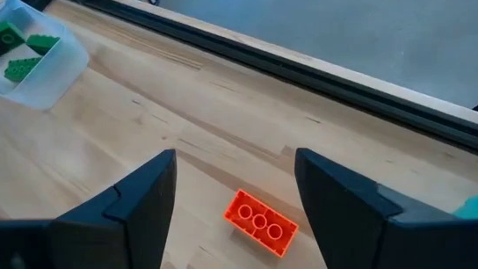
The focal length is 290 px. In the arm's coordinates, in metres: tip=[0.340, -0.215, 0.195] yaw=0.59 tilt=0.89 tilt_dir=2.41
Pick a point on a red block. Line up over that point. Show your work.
Red block: pixel (260, 218)
Spot straight below the gripper: (281, 221)
Gap right in the picture ≈ -0.019 m
Gap up in the picture ≈ 0.003 m
Picture right, in the arm's axes = (cos(yaw), sin(yaw)) = (cos(0.59), sin(0.59)) = (0.831, 0.556)
Picture up, in the arm's axes = (-sin(yaw), cos(yaw)) = (-0.556, 0.831)
Move = gap right × picture right + gap up × picture up = -0.019 × (0.831, 0.556) + 0.003 × (-0.556, 0.831) = (-0.017, -0.008) m
Goal = tip + move = (0.340, -0.215) + (-0.017, -0.008) = (0.323, -0.223) m
Length of the move = √((-0.017)² + (-0.008)²) = 0.019 m
Lined up to begin with (within 0.02 m)? 0.019 < 0.02, so yes
